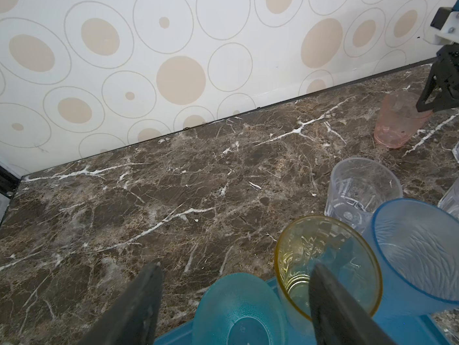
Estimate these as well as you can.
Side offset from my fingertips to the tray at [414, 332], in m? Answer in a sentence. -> The arm's lateral step to align the jaws with the tray at [414, 332] is 0.210m right.
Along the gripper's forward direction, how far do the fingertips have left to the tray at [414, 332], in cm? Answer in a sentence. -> Along the gripper's pointing direction, the tray at [414, 332] lies ahead of the fingertips by 7.6cm.
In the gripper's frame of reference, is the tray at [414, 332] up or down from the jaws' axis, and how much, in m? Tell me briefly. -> It's 0.200m down.
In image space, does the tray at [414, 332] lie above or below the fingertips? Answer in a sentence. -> The tray at [414, 332] appears below the fingertips in the picture.
